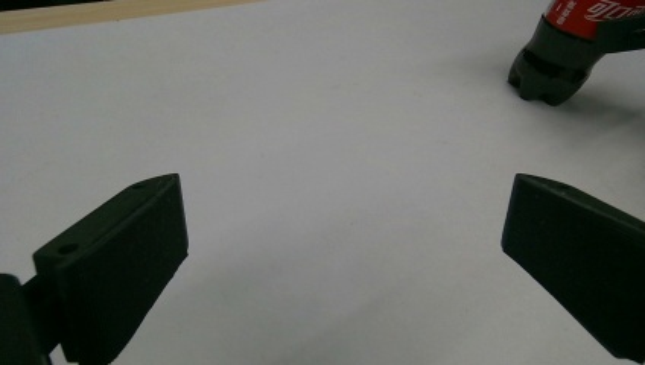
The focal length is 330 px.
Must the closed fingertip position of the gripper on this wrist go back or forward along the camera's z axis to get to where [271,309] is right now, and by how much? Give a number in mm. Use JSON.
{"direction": "forward", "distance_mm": 53}

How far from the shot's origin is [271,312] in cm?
16.3

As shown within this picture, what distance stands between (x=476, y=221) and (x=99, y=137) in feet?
0.85

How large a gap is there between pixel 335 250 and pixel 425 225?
61 mm

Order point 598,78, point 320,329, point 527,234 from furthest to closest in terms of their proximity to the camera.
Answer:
point 598,78, point 320,329, point 527,234

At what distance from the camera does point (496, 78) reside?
1.106 ft

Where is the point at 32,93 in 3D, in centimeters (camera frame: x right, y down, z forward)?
(-21.3, -6.6, 24.1)

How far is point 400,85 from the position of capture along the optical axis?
30.6 centimetres

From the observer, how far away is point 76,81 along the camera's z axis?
0.26 meters

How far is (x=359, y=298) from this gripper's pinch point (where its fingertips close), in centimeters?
8.6

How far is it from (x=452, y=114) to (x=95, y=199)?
273 mm

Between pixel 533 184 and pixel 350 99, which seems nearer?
pixel 533 184

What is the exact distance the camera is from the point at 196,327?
154 mm

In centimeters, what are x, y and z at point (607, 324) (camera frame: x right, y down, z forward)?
(6.0, 3.0, 6.9)

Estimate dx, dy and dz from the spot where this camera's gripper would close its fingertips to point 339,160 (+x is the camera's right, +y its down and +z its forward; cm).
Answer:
(0.2, -1.8, 12.4)

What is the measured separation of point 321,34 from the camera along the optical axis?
1.156 feet

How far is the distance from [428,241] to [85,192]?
20.7 centimetres

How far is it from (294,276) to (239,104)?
15.0 centimetres

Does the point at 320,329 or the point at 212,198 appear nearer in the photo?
the point at 320,329

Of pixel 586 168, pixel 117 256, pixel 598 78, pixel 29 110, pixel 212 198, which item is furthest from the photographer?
pixel 598 78

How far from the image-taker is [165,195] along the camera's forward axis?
8.1cm

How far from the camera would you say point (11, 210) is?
0.591ft

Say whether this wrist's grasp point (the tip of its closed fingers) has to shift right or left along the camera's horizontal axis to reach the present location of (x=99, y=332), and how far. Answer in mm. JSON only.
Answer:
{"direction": "left", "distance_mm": 51}

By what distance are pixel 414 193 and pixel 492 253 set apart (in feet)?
0.20

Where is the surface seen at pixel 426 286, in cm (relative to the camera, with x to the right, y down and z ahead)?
(5.8, 5.8, 18.2)

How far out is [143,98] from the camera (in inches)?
9.96

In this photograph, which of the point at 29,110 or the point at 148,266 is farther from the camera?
the point at 29,110
